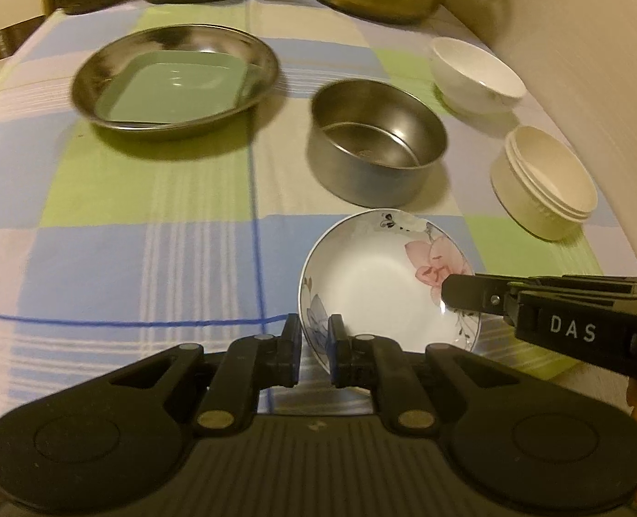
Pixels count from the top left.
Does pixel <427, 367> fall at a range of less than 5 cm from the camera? No
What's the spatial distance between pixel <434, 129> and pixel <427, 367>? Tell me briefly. 24 cm
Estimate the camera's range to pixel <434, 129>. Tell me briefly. Maybe 27 cm.
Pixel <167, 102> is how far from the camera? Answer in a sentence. It's roughly 29 cm from the lens.
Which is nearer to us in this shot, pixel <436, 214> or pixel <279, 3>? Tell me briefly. Should be pixel <436, 214>.
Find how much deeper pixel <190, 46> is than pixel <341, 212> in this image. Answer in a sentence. It's 6 cm deeper.
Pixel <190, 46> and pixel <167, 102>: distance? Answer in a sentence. It comes to 10 cm.
